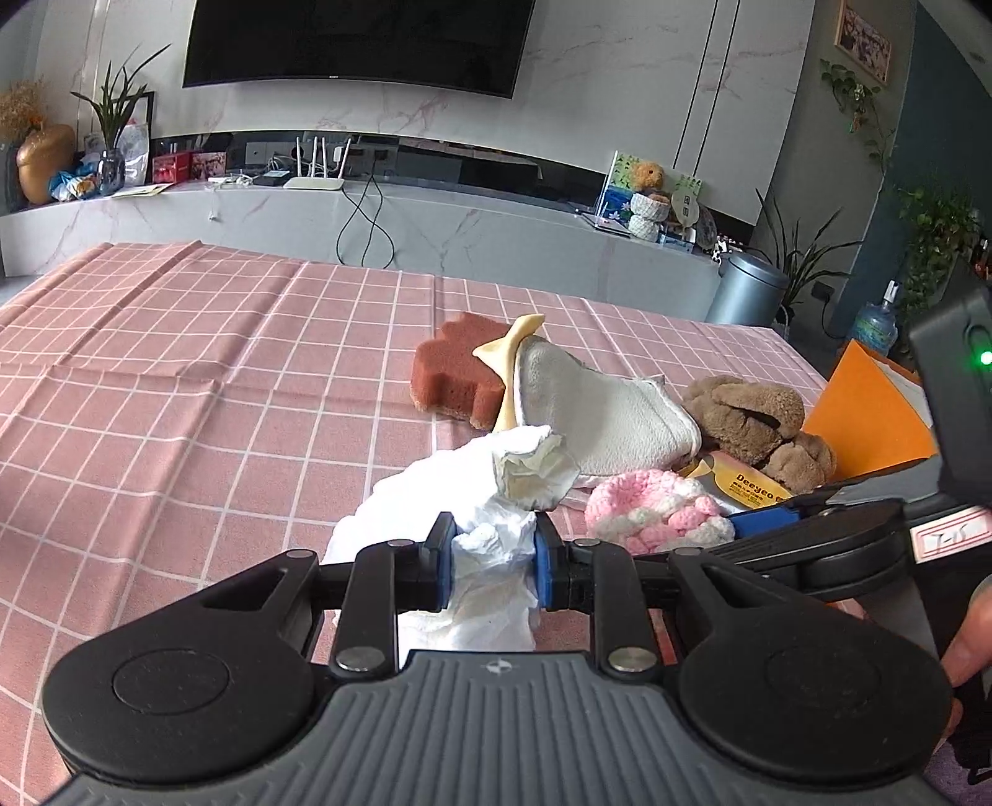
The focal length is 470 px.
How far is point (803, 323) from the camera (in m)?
2.071
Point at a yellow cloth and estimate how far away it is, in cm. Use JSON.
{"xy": [497, 354], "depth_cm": 29.8}
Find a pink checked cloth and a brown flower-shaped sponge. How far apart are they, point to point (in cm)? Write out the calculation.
Pink checked cloth: pixel (198, 407), depth ≈ 26.7 cm
Brown flower-shaped sponge: pixel (449, 382), depth ≈ 29.6 cm
Gap in the image plane ≈ 17.3 cm
Depth gap = 29.6 - 26.7 = 2.9 cm
Distance = √(gap in the image plane² + depth gap²) = √(17.3² + 2.9²) = 17.5 cm
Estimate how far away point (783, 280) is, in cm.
139.5
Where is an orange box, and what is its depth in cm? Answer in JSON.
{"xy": [862, 415], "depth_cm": 30.9}
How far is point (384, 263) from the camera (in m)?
1.445
